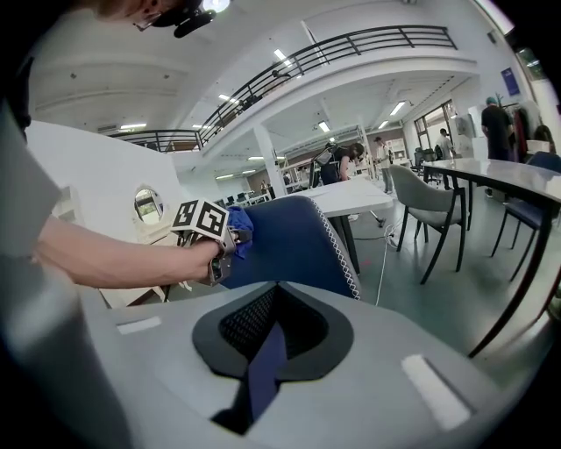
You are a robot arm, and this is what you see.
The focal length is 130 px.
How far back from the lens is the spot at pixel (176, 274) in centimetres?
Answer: 18.0 centimetres
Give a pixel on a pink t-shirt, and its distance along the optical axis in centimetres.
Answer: not in this picture
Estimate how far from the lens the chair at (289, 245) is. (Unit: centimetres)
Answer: 29.1 centimetres
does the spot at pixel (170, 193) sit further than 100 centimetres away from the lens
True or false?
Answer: true
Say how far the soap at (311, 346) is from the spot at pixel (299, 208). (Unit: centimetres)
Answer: not in this picture
